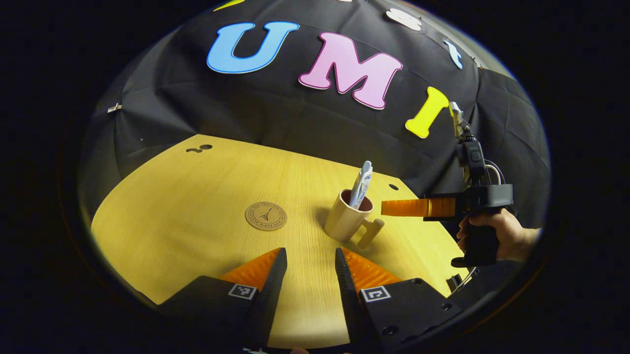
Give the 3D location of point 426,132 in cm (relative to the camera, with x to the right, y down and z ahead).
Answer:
(56.1, -27.7, 61.4)

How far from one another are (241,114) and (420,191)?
1.103 metres

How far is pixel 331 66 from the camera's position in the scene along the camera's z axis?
42.0 cm

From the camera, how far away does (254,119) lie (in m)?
0.564

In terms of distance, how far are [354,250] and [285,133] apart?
1.809 ft

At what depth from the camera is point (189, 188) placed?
30.5 centimetres

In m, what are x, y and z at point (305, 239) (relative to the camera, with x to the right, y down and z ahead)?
(-0.019, 0.134, 0.299)

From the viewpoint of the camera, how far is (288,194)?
419 millimetres

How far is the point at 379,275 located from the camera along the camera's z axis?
9.2cm

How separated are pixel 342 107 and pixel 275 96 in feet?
0.859

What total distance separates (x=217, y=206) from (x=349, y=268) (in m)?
0.309

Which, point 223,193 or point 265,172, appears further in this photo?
point 265,172

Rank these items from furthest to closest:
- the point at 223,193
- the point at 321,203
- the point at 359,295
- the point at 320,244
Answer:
1. the point at 321,203
2. the point at 223,193
3. the point at 320,244
4. the point at 359,295

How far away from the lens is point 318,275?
22.9cm

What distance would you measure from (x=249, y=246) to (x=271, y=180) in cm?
25.5

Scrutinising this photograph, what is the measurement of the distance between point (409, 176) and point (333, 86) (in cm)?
67.9

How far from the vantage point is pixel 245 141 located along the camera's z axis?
639 millimetres

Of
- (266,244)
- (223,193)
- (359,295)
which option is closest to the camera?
(359,295)

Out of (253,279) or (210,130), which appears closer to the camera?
(253,279)

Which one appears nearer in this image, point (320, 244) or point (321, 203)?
point (320, 244)

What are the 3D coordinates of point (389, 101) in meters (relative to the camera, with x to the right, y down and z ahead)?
(0.310, -0.377, 0.524)

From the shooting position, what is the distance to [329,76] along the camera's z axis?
45.3 cm

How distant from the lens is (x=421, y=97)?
493 mm
